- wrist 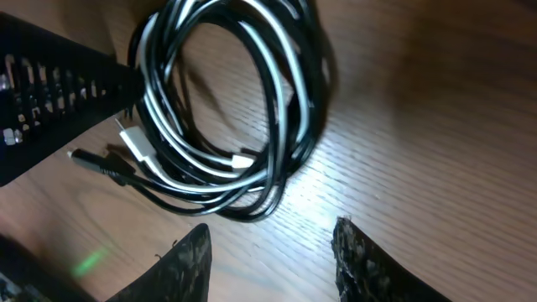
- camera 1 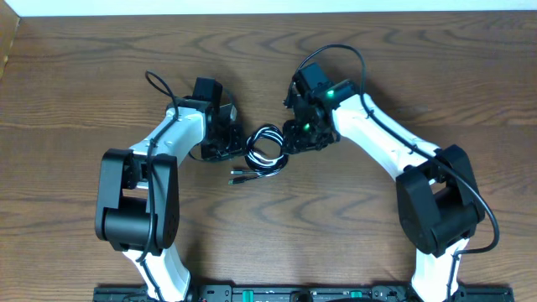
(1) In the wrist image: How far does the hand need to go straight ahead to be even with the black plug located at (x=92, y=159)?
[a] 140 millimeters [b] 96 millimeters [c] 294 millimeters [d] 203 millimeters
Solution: [b]
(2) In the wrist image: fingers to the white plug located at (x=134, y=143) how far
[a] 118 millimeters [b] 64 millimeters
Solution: [a]
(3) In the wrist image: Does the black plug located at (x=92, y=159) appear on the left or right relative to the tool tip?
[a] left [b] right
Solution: [a]
